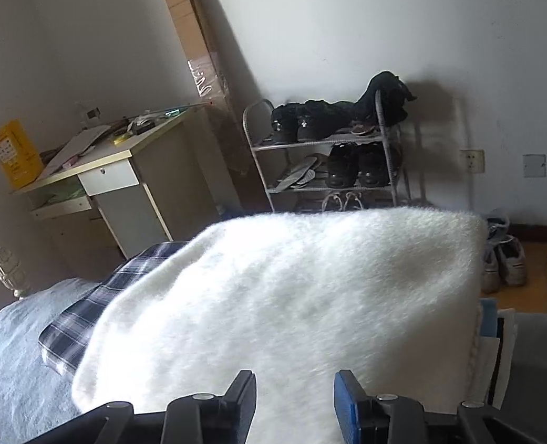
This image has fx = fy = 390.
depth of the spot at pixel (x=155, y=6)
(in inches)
53.4 inches.
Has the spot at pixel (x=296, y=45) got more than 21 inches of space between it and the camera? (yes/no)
Yes
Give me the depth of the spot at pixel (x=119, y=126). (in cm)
The depth is 158.1 centimetres.
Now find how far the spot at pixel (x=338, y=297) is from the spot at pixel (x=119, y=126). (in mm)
Roughly 1597 millimetres.
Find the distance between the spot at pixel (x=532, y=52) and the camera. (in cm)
Roughly 95.1 centimetres from the viewpoint.
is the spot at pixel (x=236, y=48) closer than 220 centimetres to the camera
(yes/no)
Yes
